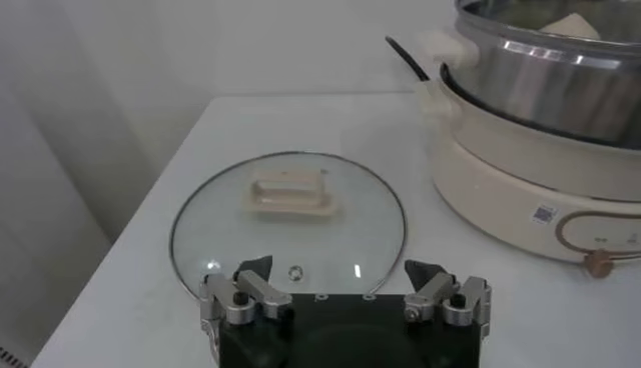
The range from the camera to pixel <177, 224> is 40.9 centimetres.
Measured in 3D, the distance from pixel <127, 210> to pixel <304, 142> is 62.5 centimetres.
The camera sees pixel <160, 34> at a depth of 61.8 centimetres.
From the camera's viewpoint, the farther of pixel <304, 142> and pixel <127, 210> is pixel <127, 210>.
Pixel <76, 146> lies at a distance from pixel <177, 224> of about 56.0 centimetres.
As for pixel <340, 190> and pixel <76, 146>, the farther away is pixel <76, 146>.
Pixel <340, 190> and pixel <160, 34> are 47.3 centimetres apart.
